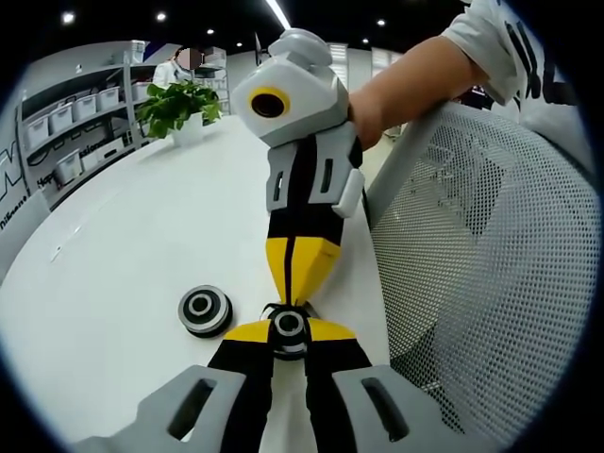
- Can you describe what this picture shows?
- Two grippers with yellow tips meet at a small round black and silver part over a white table, with a similar part lying nearby, a person's arm at the upper right, and a potted plant and shelves in the background.
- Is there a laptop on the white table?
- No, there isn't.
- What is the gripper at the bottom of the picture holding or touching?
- A small round black and silver part
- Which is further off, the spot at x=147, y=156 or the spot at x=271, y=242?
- Farther: the spot at x=147, y=156
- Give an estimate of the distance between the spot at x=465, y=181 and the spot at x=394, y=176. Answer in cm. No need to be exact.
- 12cm
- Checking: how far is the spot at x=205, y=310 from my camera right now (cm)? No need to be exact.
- Its depth is about 13cm.
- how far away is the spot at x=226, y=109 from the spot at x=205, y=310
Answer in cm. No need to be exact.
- About 506cm.
